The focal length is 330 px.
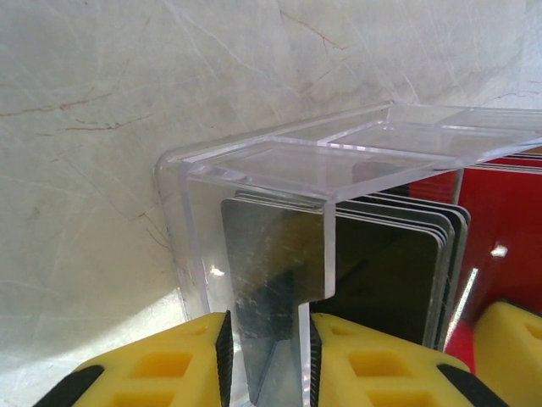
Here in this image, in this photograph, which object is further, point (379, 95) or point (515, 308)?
point (379, 95)

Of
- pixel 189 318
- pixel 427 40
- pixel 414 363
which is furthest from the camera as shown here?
pixel 427 40

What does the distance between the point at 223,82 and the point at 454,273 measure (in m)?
0.075

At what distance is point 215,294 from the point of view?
108 mm

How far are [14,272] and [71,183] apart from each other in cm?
2.4

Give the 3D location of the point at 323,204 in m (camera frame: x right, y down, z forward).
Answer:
(0.013, 0.000, 0.076)

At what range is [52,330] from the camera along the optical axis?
3.30 inches

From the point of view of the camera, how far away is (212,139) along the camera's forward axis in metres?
0.093

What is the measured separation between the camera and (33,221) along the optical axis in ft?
0.243

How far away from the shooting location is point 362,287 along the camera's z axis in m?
0.080

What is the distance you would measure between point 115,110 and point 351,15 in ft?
0.260

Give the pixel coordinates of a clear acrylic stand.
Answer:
[279,161]

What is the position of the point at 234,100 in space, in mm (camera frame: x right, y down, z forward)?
(-9, -29, 92)

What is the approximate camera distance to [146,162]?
8.4 cm

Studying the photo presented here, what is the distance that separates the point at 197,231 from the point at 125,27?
0.055 m

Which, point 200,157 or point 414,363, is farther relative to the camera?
point 200,157

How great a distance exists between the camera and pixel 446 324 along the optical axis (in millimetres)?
84

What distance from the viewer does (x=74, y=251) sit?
8.1cm
